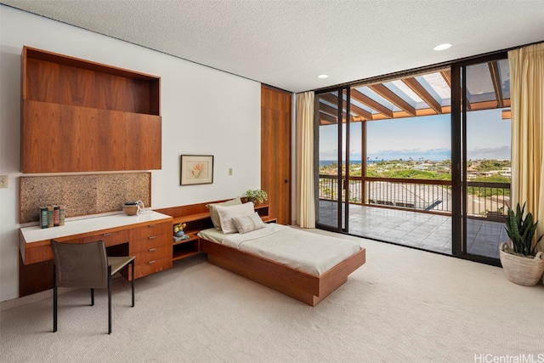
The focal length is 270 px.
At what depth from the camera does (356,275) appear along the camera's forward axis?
320cm

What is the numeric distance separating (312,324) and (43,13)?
149 inches

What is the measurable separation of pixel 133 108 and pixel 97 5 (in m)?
1.06

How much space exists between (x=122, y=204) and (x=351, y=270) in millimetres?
2709

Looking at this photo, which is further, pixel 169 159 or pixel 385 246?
pixel 385 246

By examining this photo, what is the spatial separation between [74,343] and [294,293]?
183 cm

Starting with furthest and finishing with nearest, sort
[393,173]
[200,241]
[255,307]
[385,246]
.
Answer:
[393,173] → [385,246] → [200,241] → [255,307]

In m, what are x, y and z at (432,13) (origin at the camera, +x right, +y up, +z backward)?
(1.49, 1.57, -2.49)

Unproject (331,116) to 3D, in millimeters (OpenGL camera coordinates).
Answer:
(1141, 1265, -5164)

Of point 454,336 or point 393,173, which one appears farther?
point 393,173

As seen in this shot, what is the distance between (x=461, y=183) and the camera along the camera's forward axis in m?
3.73

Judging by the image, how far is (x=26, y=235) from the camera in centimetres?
226

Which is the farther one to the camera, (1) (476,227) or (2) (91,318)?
(1) (476,227)

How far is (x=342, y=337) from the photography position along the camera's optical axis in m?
2.08

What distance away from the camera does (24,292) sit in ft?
8.38

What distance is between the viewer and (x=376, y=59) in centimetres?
364

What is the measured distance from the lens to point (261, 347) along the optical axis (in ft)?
6.44

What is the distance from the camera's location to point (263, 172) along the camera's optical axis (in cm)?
499

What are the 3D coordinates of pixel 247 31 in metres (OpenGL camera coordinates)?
(-0.26, 1.61, -2.86)

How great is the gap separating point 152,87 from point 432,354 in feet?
12.4

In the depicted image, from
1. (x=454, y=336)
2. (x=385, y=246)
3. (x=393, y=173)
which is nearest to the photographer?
(x=454, y=336)

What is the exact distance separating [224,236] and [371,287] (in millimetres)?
1795

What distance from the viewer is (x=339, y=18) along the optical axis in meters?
2.59
